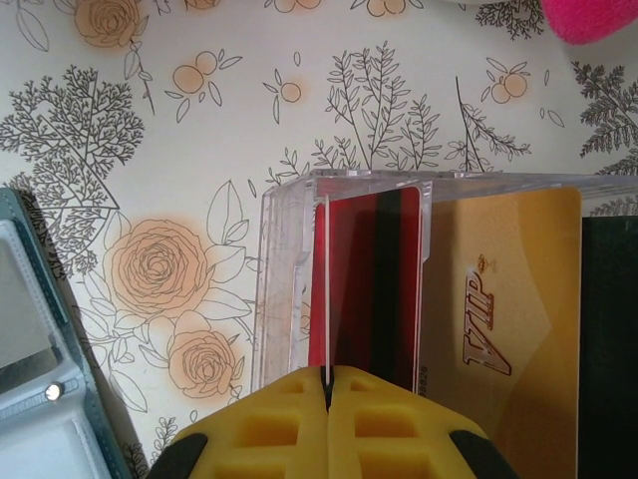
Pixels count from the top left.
Q: Estimate how far the spot at (228,37) lies from the spot at (594,290) in the physical scene. (Unit: centimeters) Reply in plain English.
A: 15.8 cm or so.
Q: How far back from the lens is the spot at (603,154) (centimeters)? Reply in plain English.
A: Its depth is about 16.2 cm.
Q: Find which of the spot at (594,290) and the spot at (594,33) lies farther from the camera. Reply in plain English.
A: It would be the spot at (594,33).
Q: What's the z-distance of the spot at (197,400) from the camera (centimeters)? Reply in plain English.
A: Depth: 15.1 cm.
Q: The spot at (126,108) is how far from the camera (centimeters)? Reply in plain English.
A: 15.7 cm.
Q: If I'm looking through this camera, how far away is the spot at (228,37) (centimeters)? Reply in plain English.
A: 16.0 cm from the camera.
Q: What's the distance from my viewpoint to the spot at (169,158) (centimeters)? Reply in plain English.
A: The camera is 15.6 cm from the spot at (169,158).
